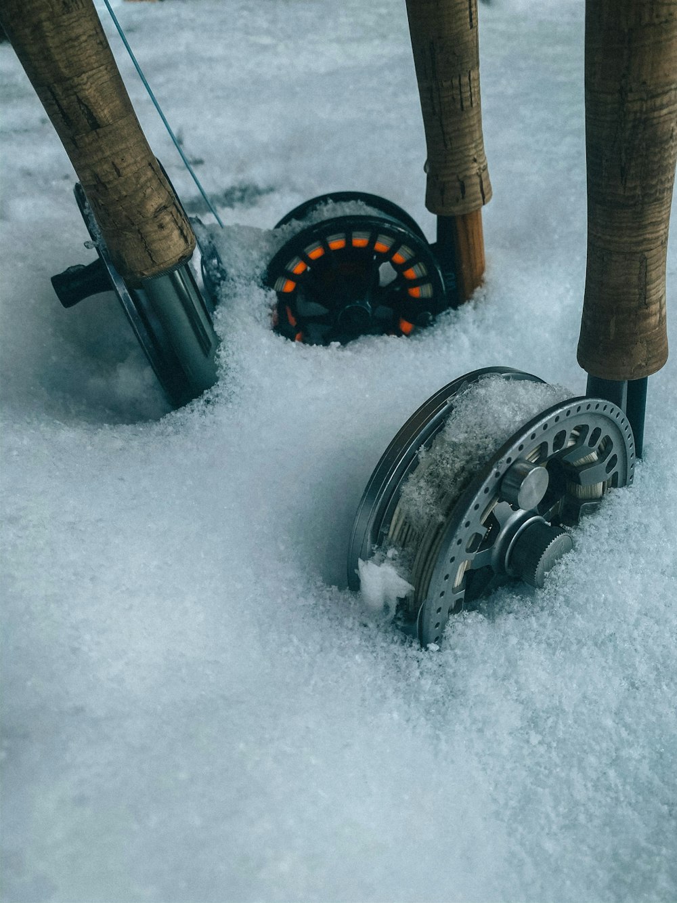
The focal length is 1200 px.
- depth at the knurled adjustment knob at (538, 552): 41 centimeters.
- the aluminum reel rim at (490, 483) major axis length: 10 centimeters.
